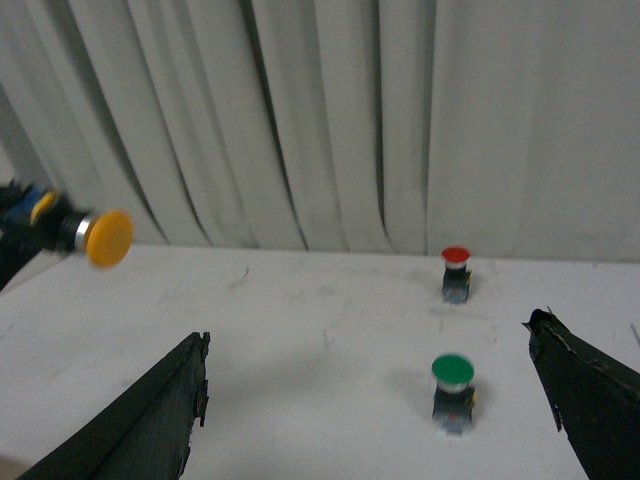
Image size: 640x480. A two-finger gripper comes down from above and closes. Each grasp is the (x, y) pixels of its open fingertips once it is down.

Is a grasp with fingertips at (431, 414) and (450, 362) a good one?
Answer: Yes

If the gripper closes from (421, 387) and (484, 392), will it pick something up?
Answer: Yes

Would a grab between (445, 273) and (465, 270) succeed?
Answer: No

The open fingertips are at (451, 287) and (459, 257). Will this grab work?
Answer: Yes

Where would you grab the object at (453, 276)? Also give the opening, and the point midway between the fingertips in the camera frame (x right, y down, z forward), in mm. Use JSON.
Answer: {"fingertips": [[437, 279], [473, 264]], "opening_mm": 63, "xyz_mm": [188, 38, 553]}

